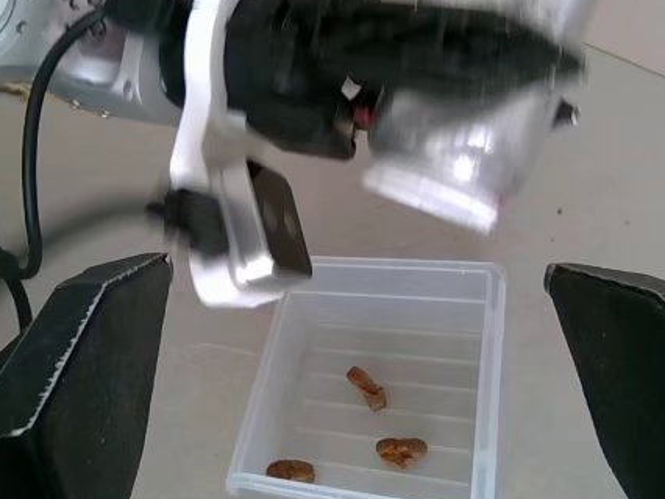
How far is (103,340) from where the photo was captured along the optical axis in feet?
0.238

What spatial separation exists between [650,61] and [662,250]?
0.459 ft

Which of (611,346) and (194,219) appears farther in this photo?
(194,219)

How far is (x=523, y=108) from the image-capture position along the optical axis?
179 millimetres

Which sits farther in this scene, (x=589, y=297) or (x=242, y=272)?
(x=242, y=272)

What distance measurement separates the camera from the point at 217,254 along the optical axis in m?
0.190

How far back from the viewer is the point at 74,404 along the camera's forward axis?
0.212ft

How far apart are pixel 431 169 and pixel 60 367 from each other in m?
0.142

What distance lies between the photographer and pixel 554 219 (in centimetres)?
32.2

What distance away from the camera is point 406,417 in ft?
0.938

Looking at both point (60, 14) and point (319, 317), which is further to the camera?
point (319, 317)

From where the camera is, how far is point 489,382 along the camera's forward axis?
0.273 meters

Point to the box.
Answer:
(467, 312)

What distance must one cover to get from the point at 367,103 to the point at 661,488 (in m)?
0.149

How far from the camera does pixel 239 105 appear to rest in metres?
0.203

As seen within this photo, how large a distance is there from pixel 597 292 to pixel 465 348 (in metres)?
0.210

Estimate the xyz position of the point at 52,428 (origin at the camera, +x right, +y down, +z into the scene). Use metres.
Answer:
(-0.028, 0.018, 0.060)

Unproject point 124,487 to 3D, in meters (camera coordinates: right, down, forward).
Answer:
(-0.027, 0.030, 0.079)
